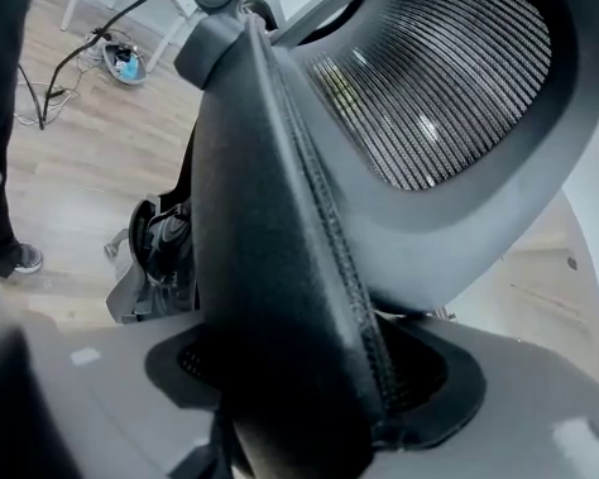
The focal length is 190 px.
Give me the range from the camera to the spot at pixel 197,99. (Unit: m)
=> That's 1.451 m.
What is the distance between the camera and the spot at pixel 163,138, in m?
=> Estimated at 1.086 m.
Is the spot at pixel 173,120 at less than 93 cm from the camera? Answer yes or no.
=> No
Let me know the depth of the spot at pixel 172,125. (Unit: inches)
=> Roughly 46.0 in.
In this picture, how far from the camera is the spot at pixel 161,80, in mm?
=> That's 1141 mm.
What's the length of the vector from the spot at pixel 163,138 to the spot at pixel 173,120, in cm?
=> Estimated: 24.1 cm.
